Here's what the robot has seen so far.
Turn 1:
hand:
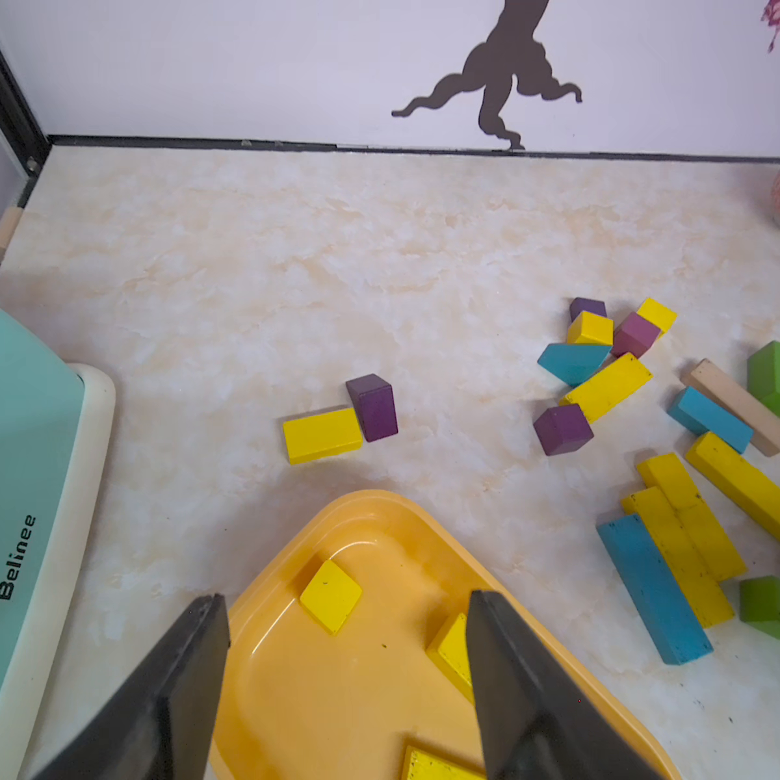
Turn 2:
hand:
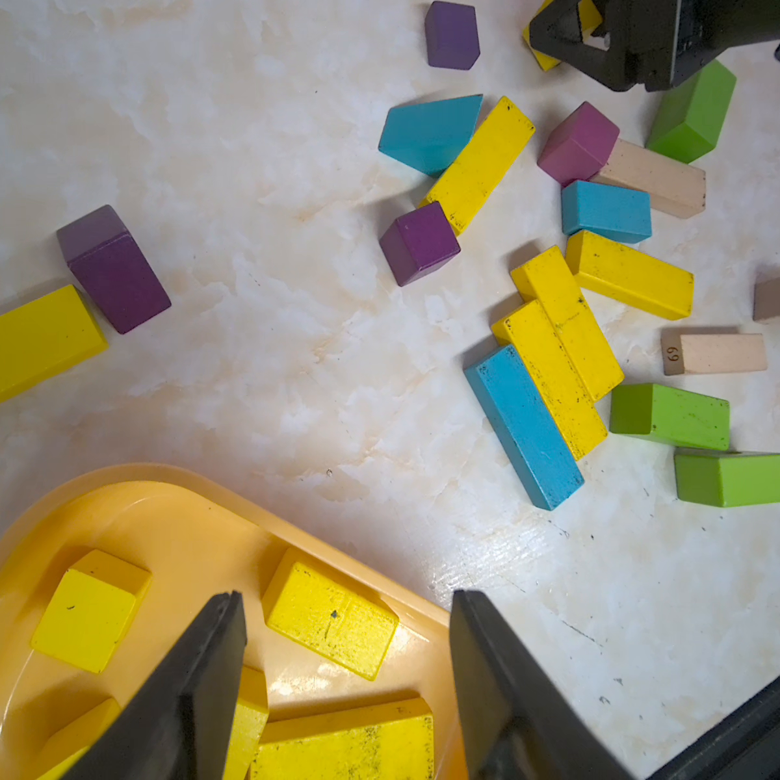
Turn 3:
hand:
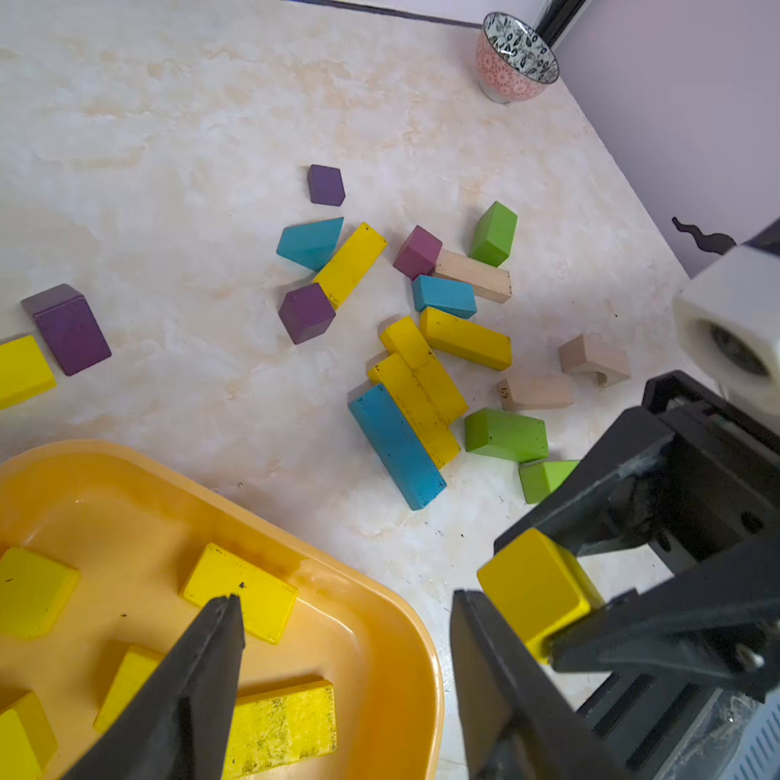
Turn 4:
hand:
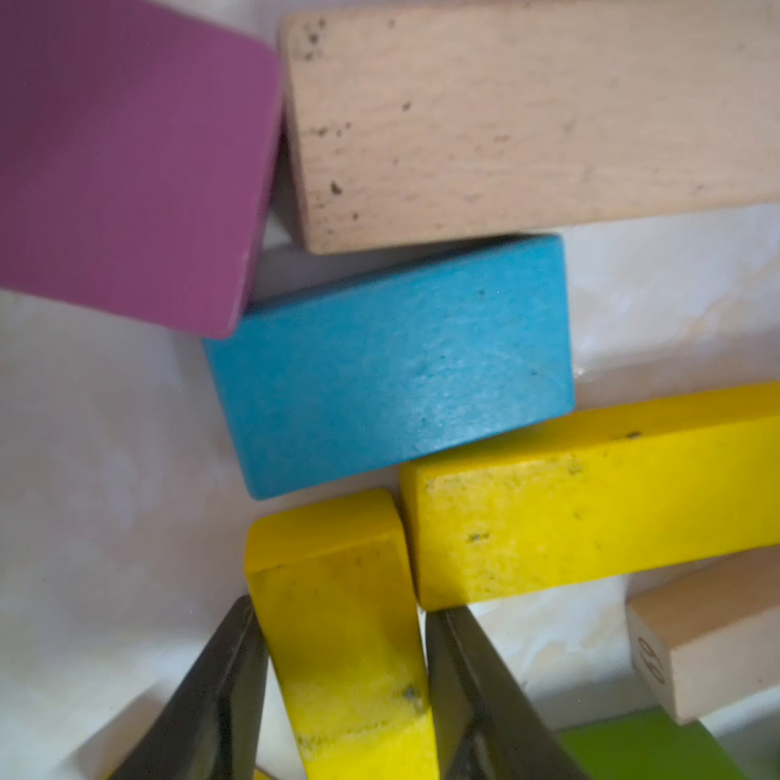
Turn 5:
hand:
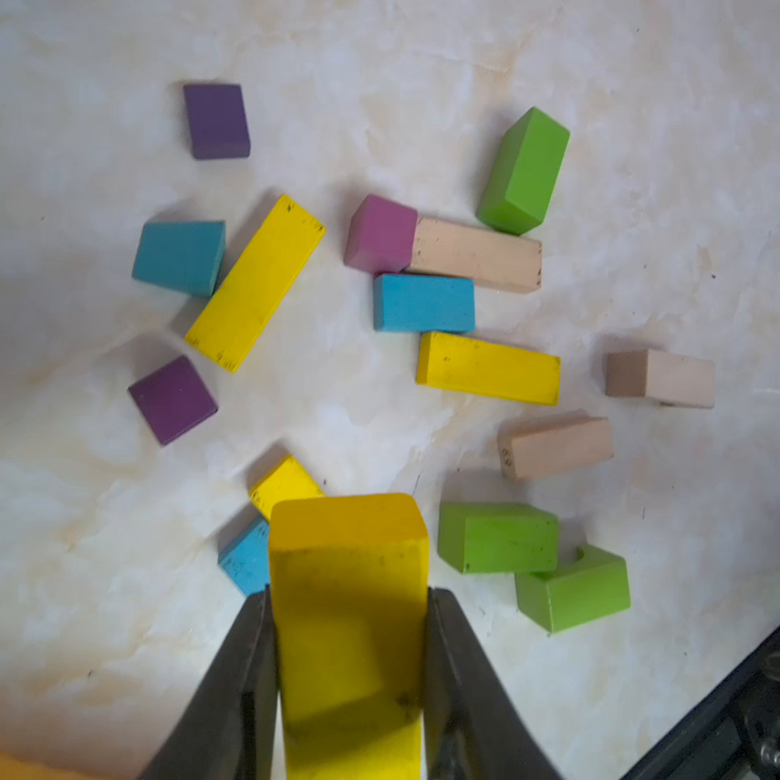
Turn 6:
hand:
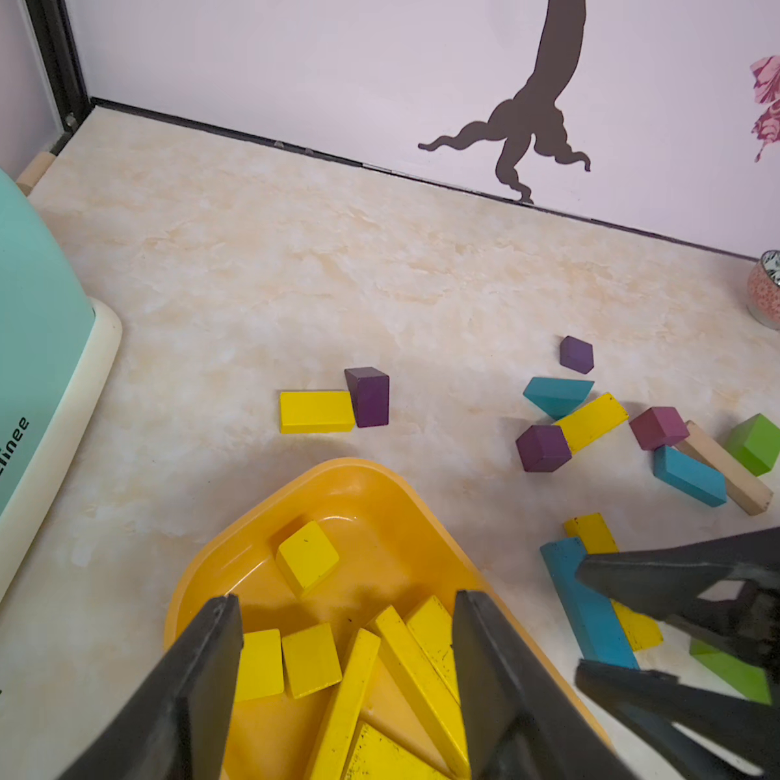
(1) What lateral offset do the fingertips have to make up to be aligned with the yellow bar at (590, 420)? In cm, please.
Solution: Right 23.4 cm
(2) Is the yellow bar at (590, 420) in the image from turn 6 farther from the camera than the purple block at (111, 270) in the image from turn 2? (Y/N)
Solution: Y
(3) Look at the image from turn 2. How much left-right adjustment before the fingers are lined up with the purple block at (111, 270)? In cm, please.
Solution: Left 10.6 cm
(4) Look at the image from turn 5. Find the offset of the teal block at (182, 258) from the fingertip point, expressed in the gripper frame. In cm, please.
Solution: Left 7.7 cm, up 4.0 cm and forward 14.7 cm
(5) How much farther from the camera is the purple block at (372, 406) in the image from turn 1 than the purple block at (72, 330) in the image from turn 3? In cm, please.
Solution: 9.0 cm
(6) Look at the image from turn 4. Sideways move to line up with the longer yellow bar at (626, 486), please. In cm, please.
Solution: Right 5.5 cm
